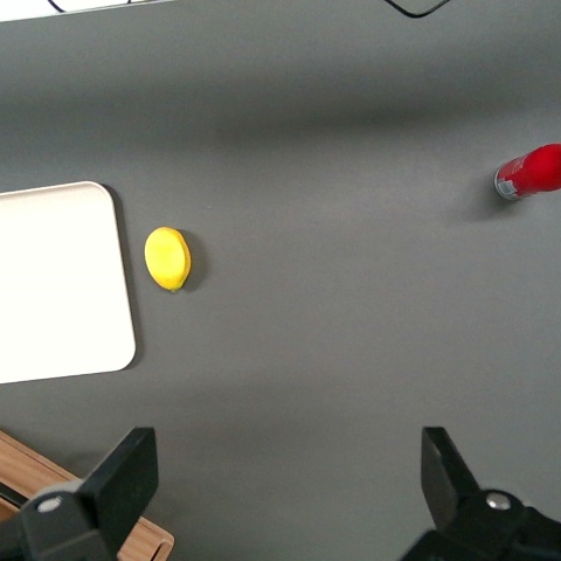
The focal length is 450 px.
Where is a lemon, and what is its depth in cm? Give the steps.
Pixel: (165, 250)
Edges: (167, 227), (167, 289)
Size in the image = 289 - 227 = 62 px
Real size ≈ 8.4 cm
Distance = focal length · real size / size in the image = 450 · 8.4 / 62 = 61.0 cm
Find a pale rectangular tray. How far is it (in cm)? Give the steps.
Pixel: (30, 295)
Edges: (14, 192), (36, 379)
Size in the image = √((36 - 14)² + (379 - 192)²) = 188 px
Real size ≈ 27.3 cm
Distance = focal length · real size / size in the image = 450 · 27.3 / 188 = 65.3 cm
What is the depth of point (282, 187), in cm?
62.9
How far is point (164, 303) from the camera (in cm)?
64.5
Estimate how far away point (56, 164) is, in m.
0.634
